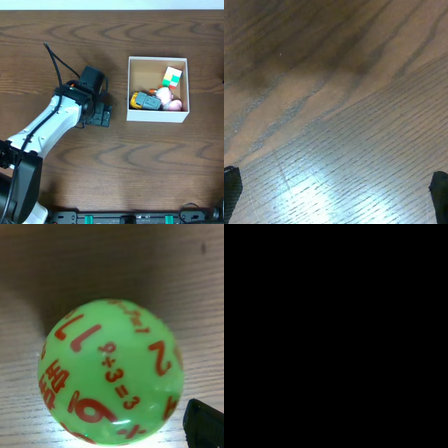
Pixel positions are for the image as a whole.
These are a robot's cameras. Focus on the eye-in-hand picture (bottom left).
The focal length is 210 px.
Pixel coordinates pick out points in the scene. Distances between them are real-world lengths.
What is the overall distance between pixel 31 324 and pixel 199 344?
4.25 inches

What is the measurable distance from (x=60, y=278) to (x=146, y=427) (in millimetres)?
90

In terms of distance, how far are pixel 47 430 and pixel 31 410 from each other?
19 mm

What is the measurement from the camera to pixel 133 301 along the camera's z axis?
13.3 cm

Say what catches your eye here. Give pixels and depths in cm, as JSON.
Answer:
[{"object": "green ball", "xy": [110, 371], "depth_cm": 7.3}]

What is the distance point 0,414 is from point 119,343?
11.1 centimetres

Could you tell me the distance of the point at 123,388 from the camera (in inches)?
2.85

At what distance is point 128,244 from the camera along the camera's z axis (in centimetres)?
12.4

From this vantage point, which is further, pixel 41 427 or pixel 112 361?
pixel 41 427

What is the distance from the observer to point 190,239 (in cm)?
12.9

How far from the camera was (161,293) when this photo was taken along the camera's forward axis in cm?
13.4

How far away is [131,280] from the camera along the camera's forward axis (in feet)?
0.424

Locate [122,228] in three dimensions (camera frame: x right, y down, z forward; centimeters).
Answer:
(0.6, -6.0, 12.1)

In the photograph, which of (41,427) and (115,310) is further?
(41,427)

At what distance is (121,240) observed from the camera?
0.402ft

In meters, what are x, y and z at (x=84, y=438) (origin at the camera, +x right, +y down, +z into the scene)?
(-0.011, 0.039, 0.080)

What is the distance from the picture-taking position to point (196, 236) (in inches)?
5.09

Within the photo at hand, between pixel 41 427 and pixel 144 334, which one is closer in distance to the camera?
pixel 144 334
